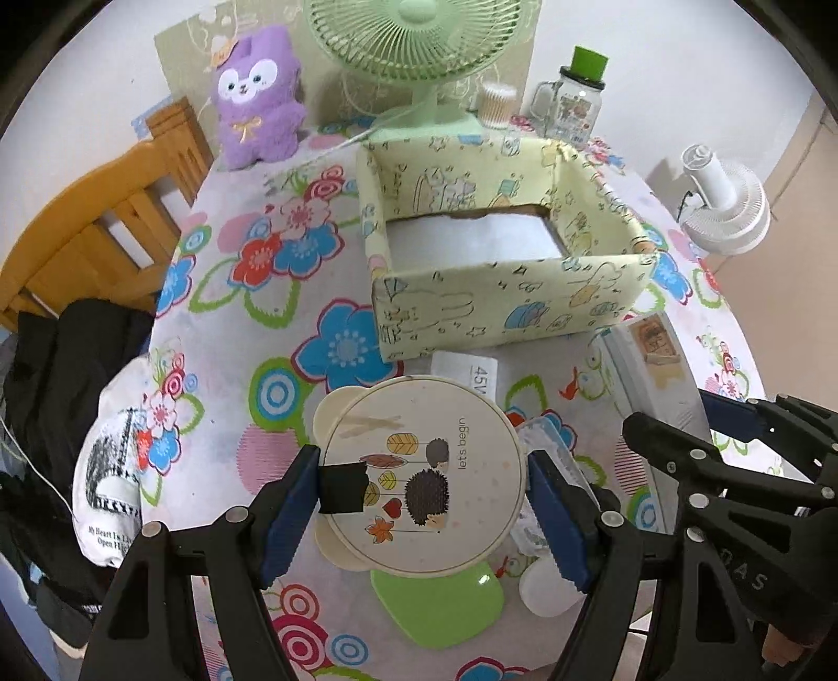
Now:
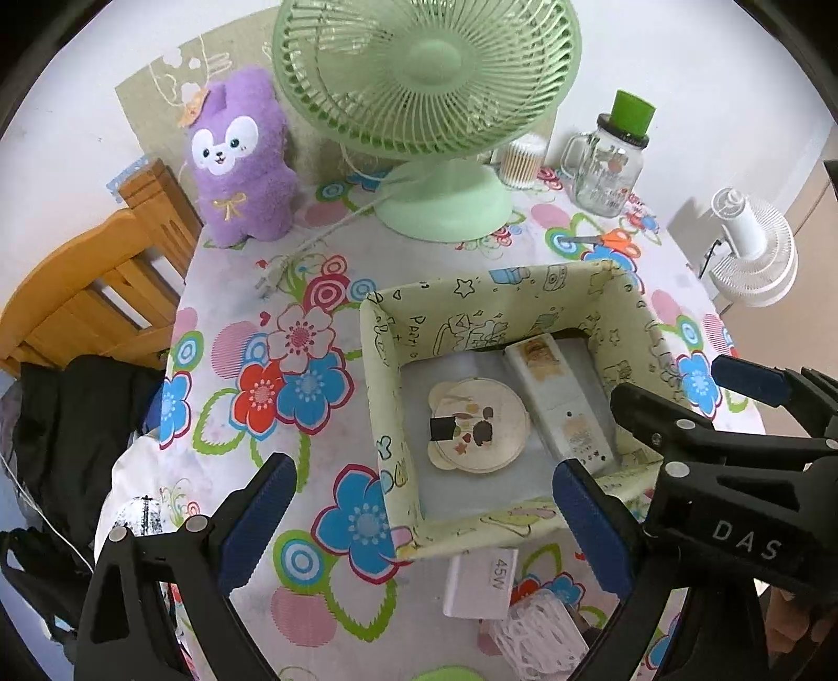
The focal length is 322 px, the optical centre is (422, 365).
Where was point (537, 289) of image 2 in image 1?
[496, 152]
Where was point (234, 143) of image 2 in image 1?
[257, 78]
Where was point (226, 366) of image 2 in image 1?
[230, 244]
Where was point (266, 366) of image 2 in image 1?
[267, 238]
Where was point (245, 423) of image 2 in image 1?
[242, 281]
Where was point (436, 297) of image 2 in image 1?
[415, 149]
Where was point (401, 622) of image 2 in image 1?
hidden
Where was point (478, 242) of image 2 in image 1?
hidden
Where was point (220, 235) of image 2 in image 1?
[234, 157]
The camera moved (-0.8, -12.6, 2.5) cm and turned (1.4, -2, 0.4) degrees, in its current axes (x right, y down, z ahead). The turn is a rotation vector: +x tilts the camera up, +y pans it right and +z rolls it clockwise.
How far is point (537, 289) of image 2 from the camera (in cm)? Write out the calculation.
In image 1: (496, 152)
Lens distortion: too large to triangulate
Depth by eye ≈ 20.4 cm
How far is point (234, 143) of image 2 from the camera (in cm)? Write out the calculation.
In image 1: (257, 78)
Lens distortion: too large to triangulate
Depth by eye ≈ 23.8 cm
